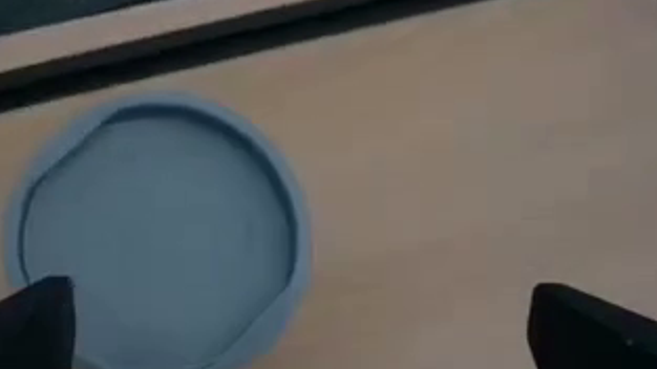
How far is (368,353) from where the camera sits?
20.8 centimetres

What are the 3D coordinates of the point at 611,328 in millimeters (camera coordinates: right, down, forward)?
(36, 19, 91)

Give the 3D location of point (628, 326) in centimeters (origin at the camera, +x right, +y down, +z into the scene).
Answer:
(3.9, 1.8, 9.2)

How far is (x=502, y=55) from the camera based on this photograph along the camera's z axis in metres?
0.25

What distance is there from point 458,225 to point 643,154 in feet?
0.26

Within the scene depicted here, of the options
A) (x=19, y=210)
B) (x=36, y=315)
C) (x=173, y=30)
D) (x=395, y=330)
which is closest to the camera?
(x=36, y=315)

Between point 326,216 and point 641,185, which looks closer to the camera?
point 326,216

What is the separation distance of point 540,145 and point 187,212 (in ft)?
0.47

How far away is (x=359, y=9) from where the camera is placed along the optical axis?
27.5 cm

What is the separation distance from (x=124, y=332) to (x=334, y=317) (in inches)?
3.29

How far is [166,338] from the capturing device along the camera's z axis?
0.14m

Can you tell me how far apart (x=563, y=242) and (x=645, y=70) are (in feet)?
0.25

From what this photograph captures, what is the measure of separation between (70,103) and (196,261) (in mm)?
83

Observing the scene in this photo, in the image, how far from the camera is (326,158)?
219mm

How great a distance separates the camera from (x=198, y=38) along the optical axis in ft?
0.82

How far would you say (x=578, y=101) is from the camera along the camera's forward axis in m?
0.25

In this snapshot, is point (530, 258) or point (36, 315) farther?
point (530, 258)

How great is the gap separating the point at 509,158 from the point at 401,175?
0.04 metres

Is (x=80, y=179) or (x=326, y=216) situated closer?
(x=80, y=179)

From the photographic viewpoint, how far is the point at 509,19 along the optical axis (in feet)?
0.83

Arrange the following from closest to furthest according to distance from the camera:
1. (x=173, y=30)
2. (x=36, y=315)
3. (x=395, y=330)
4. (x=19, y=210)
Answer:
1. (x=36, y=315)
2. (x=19, y=210)
3. (x=395, y=330)
4. (x=173, y=30)

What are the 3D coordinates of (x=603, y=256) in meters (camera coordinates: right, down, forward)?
(0.092, 0.025, 0.240)

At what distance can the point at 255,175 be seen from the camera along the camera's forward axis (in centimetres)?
15.3
